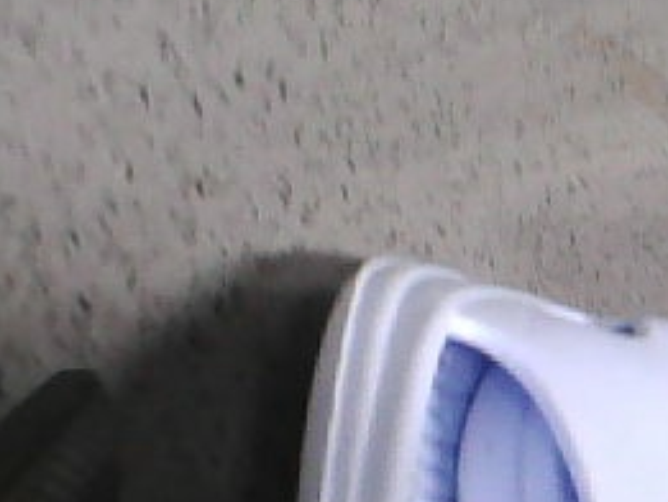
Give me the range from the camera to pixel column 108, row 188. Report lengths in cm. Answer in JSON. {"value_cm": 18.6}
Find the distance between pixel column 3, row 288 and the camera. Report lengths in cm. Answer in JSON. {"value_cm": 16.8}
What's the depth to pixel column 218, row 341? Report lengths in cm. Answer in JSON. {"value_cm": 20.0}
Is pixel column 334, row 6 less than 20 centimeters out from the lens? Answer in JSON. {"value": false}
Where along the depth axis is pixel column 139, row 390, counting from the camera? Report lengths in cm. Answer in JSON. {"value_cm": 18.5}
Camera-to-pixel column 85, row 257 range? Report lengths in cm. Answer in JSON. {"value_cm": 18.0}
